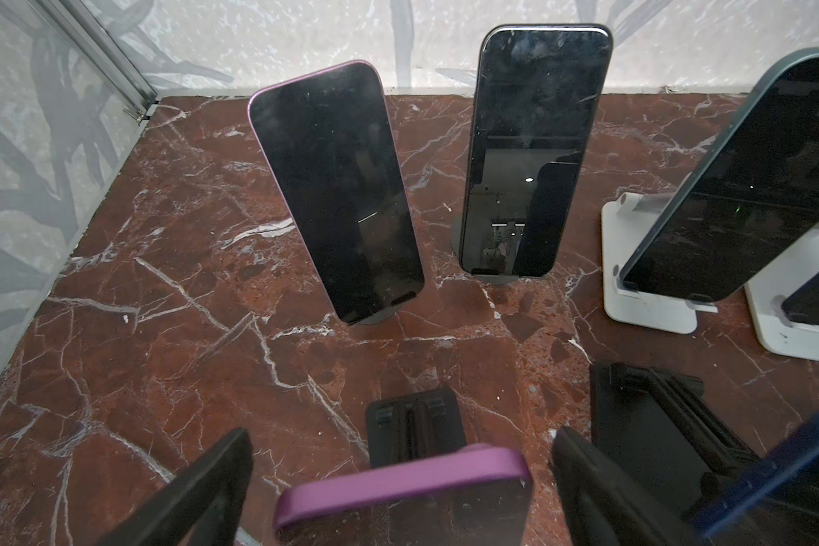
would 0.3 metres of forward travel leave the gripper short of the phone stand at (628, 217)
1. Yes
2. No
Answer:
2.
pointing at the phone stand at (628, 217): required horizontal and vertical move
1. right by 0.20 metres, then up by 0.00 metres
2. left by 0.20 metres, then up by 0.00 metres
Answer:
1.
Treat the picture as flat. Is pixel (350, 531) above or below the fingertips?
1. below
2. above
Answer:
1.
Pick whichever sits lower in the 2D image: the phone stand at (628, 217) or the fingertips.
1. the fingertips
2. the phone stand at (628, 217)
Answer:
1.
